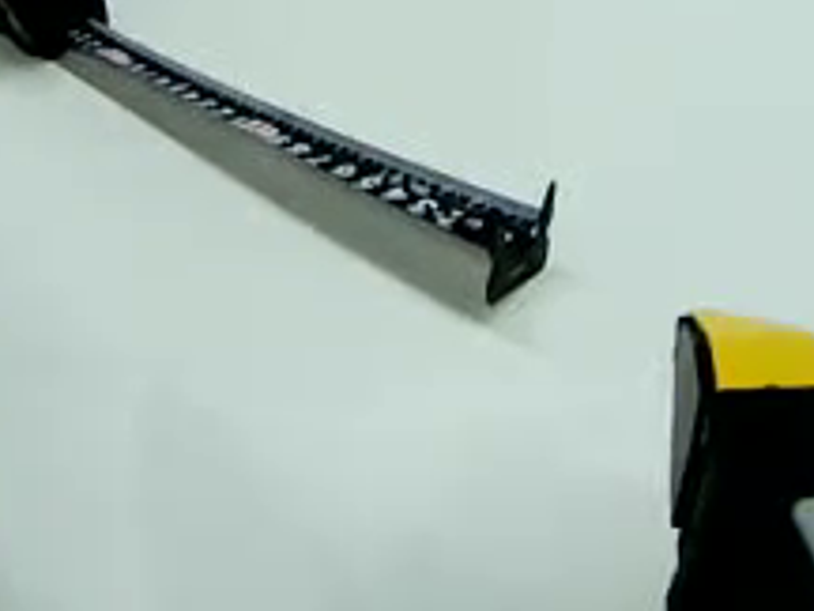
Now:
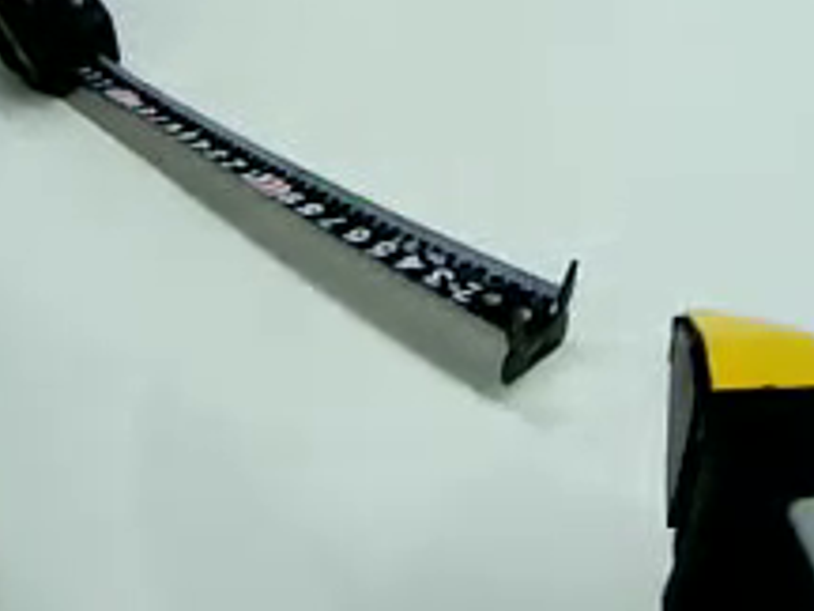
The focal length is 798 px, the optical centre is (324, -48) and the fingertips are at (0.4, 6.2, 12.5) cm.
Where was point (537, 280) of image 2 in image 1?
[517, 205]
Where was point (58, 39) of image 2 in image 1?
[49, 3]
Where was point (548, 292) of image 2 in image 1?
[528, 215]
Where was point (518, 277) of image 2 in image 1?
[499, 203]
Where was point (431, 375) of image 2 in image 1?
[417, 302]
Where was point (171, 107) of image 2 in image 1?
[159, 63]
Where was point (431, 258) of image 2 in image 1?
[415, 189]
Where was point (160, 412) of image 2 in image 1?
[157, 404]
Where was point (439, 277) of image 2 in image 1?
[423, 206]
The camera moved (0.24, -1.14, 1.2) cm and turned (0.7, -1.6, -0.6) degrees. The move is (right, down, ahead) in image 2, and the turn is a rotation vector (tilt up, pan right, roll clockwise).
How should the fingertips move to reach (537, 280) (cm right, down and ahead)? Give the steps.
Match in image 1: (517, 205)
Lens distortion: too large to triangulate
Estimated depth ~ 17.3 cm
Right of the camera ~ 5.0 cm
Down from the camera ~ 7.8 cm
Offset = (right, down, depth) - fingertips = (5.0, 7.8, 17.3) - (0.4, 6.2, 12.5) = (4.6, 1.6, 4.8) cm
Between the fingers? no
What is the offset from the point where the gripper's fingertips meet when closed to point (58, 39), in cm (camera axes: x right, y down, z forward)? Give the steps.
Match in image 1: (49, 3)
Lens distortion: small
With the camera's turn undone = (49, 3) rotated by (-0.7, 1.6, 0.6) degrees = (73, 10)
Parallax in y = 10 - 39 = -29 px
Pixels from centre = 10 - (-48) = 58 px
Depth = (focal length * move down - pixels from centre * move ahead) / parallax = (798 * (-1.14) - 58 * 1.2) / (-29) = (-909.72 - 69.6) / (-29) = -979.32 / (-29) = 33.8 cm
Right of the camera ~ -11.8 cm
Down from the camera ~ 3.8 cm
Offset = (right, down, depth) - fingertips = (-11.8, 3.8, 33.8) - (0.4, 6.2, 12.5) = (-12.2, -2.4, 21.3) cm
Between the fingers? no
